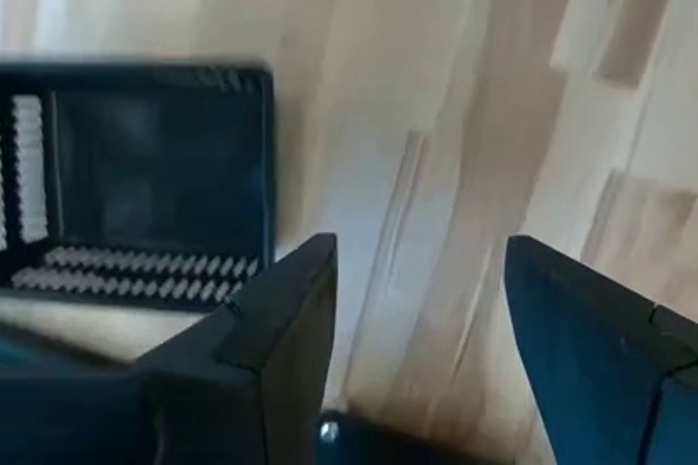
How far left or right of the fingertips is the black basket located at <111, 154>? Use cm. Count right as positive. -16.0
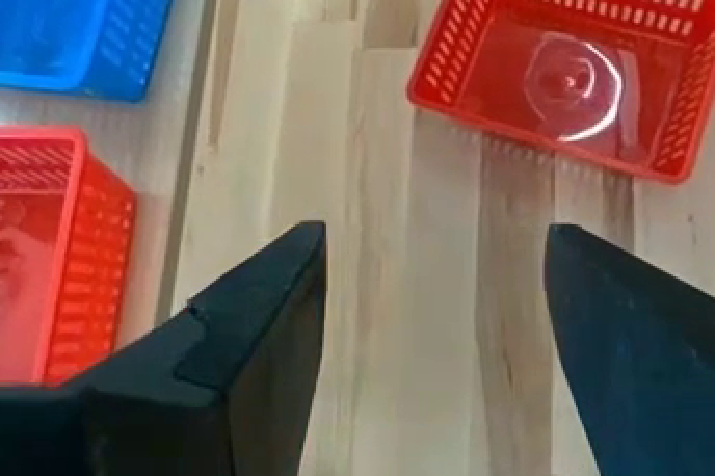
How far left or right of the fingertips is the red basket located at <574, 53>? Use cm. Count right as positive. +10.7
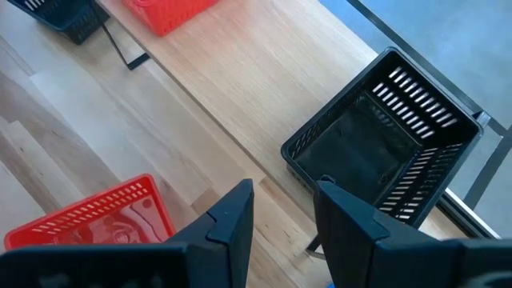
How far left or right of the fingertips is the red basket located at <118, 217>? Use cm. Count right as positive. -19.5
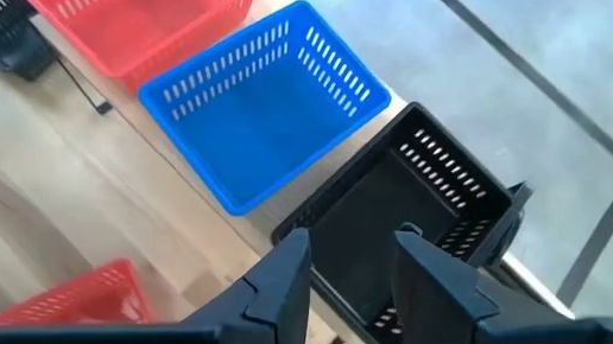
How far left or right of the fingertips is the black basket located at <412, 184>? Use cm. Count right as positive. +7.5
